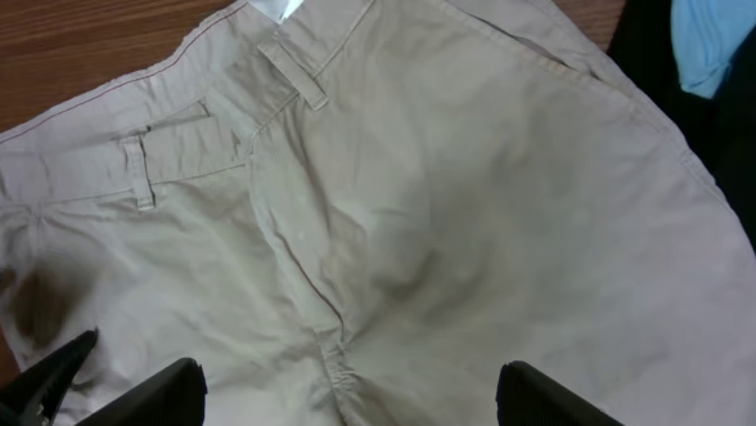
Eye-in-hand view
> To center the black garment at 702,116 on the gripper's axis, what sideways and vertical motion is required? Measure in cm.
Right by 19.4 cm, up by 3.3 cm
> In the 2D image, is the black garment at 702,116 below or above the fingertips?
Above
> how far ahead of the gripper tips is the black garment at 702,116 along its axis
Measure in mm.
~164 mm
